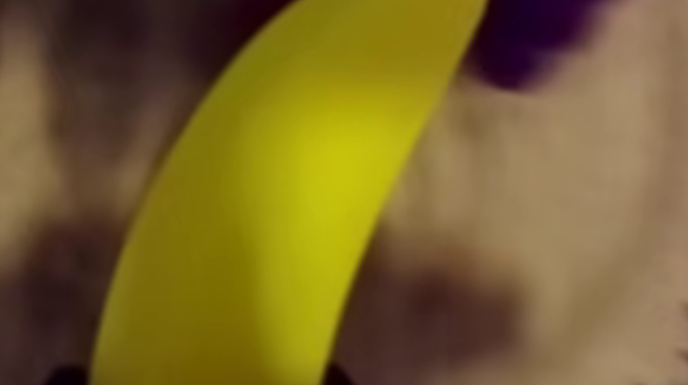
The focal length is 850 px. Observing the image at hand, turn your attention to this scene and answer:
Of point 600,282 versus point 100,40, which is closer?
point 100,40

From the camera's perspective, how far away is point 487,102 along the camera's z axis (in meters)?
0.207

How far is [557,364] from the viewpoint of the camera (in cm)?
21.0

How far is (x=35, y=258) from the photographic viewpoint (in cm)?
18.5

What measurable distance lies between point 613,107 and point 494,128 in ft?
0.111

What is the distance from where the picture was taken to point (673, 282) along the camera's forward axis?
0.702ft

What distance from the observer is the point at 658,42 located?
0.212 m

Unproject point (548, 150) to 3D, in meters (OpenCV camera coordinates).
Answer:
(0.052, -0.011, 0.209)

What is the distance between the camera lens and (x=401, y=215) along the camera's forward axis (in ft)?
0.667

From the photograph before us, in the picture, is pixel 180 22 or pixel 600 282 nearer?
pixel 180 22

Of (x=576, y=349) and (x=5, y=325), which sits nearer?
(x=5, y=325)

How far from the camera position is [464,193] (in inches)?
8.11

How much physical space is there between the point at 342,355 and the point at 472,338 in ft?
0.109

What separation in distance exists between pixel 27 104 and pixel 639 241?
0.157 m

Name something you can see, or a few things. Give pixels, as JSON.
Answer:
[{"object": "banana", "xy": [269, 241]}]

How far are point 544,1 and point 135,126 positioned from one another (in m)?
0.097

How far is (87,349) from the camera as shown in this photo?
0.189 meters

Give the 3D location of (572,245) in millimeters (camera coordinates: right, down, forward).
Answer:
(59, 13, 211)
